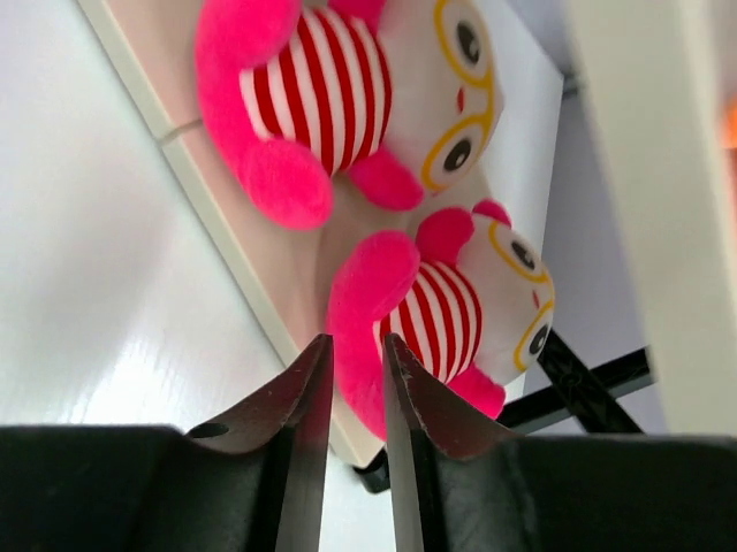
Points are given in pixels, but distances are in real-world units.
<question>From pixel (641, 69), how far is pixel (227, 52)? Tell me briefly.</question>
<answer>Roughly 159 mm in a straight line.</answer>
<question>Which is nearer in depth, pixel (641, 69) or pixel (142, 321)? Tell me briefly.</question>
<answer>Pixel (641, 69), by the look of it.</answer>
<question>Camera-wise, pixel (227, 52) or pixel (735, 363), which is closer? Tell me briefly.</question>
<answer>Closer: pixel (735, 363)</answer>
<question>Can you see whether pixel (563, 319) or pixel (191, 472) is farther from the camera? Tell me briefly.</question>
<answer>Probably pixel (563, 319).</answer>
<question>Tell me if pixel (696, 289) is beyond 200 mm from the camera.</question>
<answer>no</answer>
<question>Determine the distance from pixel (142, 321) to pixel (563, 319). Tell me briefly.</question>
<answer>Approximately 454 mm.</answer>
